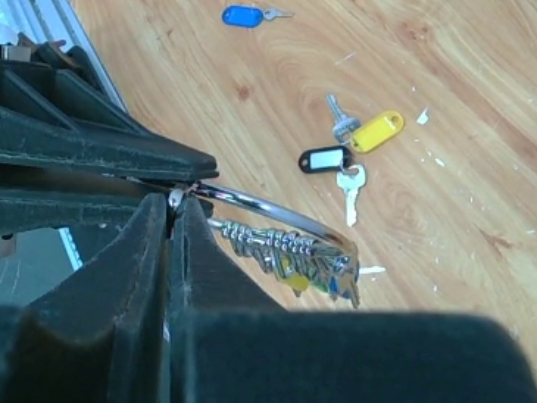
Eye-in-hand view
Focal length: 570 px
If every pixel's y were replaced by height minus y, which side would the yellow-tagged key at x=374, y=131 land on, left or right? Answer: right
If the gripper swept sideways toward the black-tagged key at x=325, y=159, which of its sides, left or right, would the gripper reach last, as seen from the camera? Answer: right
